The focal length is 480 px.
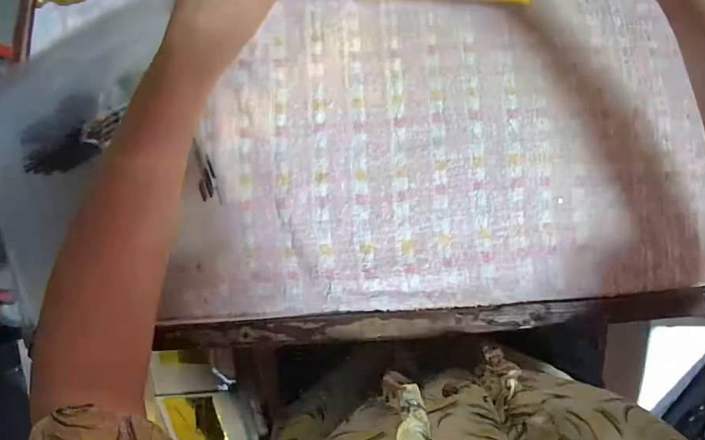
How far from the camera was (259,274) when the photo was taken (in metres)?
0.355

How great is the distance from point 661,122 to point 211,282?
39.6cm

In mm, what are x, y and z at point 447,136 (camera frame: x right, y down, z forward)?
(71, -64, 359)

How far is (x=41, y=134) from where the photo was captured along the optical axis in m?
0.351

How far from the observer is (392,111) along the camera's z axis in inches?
14.21

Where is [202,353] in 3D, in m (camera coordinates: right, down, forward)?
(-0.283, 0.243, 0.849)

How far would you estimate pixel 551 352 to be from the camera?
1.437 feet

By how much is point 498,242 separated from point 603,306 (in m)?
0.105

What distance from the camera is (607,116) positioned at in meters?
0.355

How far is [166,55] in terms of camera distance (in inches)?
10.05

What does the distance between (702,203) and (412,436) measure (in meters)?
0.327

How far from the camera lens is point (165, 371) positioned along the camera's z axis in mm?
901

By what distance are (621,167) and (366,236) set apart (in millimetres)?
218

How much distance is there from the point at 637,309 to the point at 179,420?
85.0cm

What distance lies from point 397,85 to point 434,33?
0.181 ft

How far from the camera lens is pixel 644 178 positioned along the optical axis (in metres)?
0.349

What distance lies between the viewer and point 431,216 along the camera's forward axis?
1.168 ft

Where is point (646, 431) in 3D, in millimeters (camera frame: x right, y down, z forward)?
(165, 111, 213)
